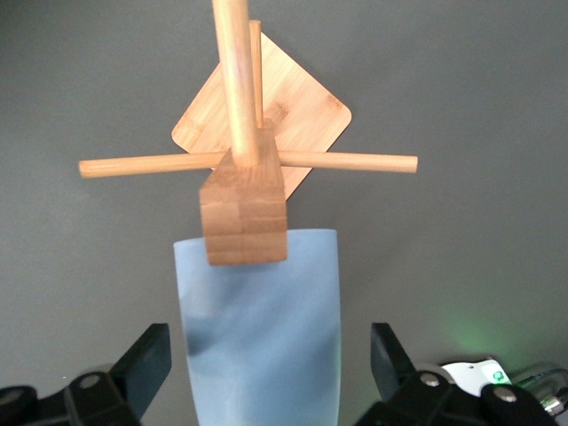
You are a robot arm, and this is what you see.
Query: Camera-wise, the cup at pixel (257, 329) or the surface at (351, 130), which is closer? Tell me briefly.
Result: The cup at pixel (257, 329) is closer.
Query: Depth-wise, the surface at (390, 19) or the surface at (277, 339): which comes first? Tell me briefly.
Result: The surface at (277, 339).
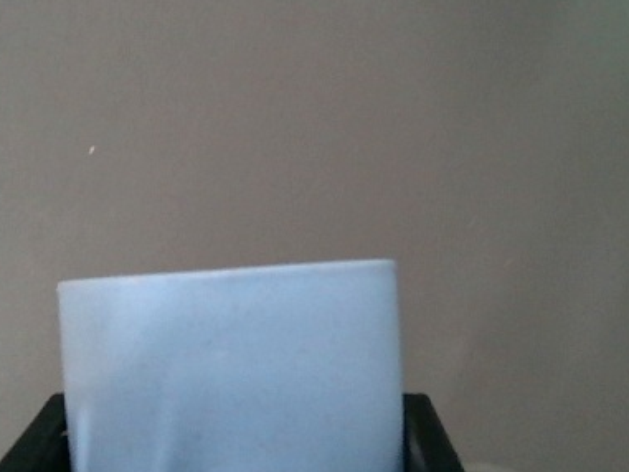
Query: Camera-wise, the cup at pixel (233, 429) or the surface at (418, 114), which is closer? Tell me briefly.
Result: The cup at pixel (233, 429) is closer.
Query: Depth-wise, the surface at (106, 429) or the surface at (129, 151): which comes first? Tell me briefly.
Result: The surface at (106, 429).
